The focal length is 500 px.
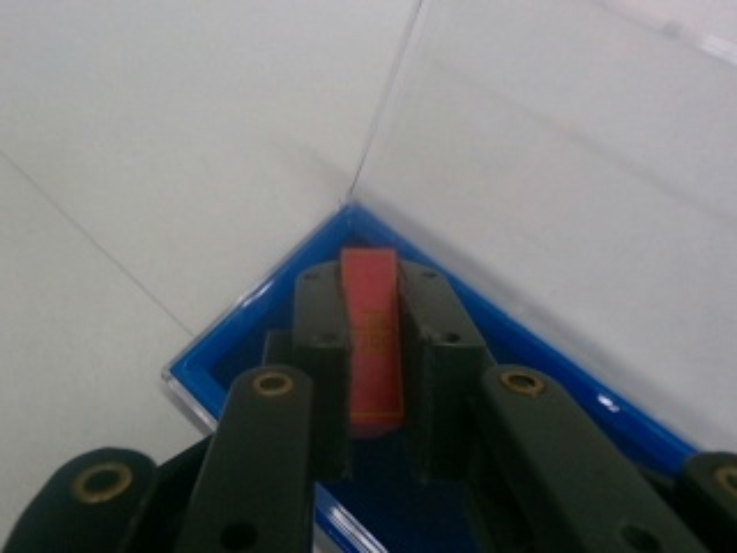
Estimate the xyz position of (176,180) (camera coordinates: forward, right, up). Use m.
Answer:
(0.195, -0.078, 0.039)

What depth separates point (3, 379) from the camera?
0.154 metres

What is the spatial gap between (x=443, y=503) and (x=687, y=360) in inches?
3.92

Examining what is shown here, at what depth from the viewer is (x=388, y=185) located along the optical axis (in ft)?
0.657

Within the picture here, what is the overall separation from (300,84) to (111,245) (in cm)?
10.9

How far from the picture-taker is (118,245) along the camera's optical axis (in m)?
0.180

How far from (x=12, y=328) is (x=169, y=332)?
0.055 metres

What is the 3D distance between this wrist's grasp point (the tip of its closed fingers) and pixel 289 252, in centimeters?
7.7

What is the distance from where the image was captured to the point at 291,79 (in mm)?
226

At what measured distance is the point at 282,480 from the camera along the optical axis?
0.053 m

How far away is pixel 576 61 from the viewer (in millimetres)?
241

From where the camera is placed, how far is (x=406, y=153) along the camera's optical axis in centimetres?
20.8

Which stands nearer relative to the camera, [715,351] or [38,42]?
[715,351]

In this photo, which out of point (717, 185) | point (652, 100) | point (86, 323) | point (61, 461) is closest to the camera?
point (61, 461)

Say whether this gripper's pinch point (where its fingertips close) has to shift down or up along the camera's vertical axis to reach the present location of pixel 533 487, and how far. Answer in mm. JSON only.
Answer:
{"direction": "down", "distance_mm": 16}

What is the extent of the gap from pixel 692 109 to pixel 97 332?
10.17 inches

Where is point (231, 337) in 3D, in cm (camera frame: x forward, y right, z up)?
(15.0, -4.2, -1.9)

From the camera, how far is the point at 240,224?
0.188 m

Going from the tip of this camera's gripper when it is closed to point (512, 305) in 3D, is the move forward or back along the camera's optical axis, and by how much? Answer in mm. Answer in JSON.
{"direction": "forward", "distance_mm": 67}

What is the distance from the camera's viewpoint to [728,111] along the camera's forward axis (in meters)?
0.230

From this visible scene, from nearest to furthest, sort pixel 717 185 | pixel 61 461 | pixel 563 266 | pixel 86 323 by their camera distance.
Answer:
pixel 61 461 → pixel 86 323 → pixel 563 266 → pixel 717 185

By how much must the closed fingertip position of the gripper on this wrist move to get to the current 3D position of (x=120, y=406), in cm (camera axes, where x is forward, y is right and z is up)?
(4.1, -7.7, -3.5)

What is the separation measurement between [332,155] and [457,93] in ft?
0.216

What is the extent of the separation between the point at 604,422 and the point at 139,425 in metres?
0.139

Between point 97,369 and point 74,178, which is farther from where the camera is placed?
point 74,178

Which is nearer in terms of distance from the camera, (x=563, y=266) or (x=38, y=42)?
(x=563, y=266)

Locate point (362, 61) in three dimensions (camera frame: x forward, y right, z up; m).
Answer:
(0.234, -0.003, 0.101)
